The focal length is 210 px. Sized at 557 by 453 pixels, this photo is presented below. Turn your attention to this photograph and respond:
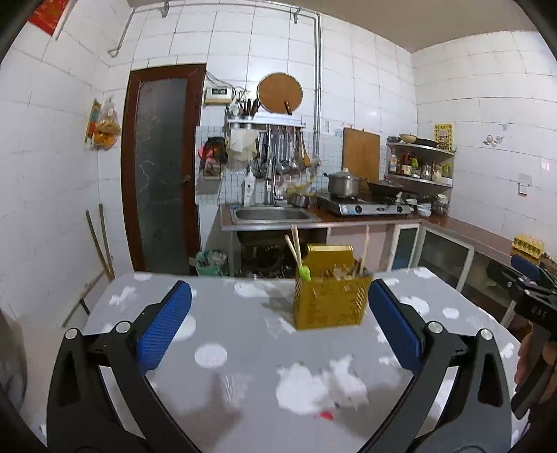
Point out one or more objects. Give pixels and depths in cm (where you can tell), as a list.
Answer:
- pot [343,185]: 142.5 cm
- yellow slotted utensil holder [329,307]: 40.4 cm
- grey cloud-patterned table [244,348]: 35.4 cm
- brown door [162,167]: 142.8 cm
- green frog-topped utensil [305,273]: 40.1 cm
- sink [272,214]

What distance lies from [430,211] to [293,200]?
1232 mm

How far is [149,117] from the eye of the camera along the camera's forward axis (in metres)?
1.290

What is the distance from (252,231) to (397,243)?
1.087 meters

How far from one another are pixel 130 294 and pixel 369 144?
204.7 cm

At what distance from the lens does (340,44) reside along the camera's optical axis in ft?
4.843

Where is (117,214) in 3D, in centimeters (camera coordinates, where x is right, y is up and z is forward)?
(-130.7, 6.1, 138.7)

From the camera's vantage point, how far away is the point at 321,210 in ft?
5.004

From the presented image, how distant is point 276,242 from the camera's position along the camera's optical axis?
126.2 cm

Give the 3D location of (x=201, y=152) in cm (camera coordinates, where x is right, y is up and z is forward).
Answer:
(-55.9, 50.8, 143.9)

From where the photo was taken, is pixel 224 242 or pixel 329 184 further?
pixel 224 242

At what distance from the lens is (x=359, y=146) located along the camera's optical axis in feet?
5.798

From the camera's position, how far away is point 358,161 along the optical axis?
5.903 feet

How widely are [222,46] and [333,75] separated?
991 mm

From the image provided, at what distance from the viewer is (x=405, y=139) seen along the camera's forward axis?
1.674 meters

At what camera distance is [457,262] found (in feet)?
3.785

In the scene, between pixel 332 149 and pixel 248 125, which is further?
pixel 332 149

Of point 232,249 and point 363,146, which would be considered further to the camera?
point 363,146
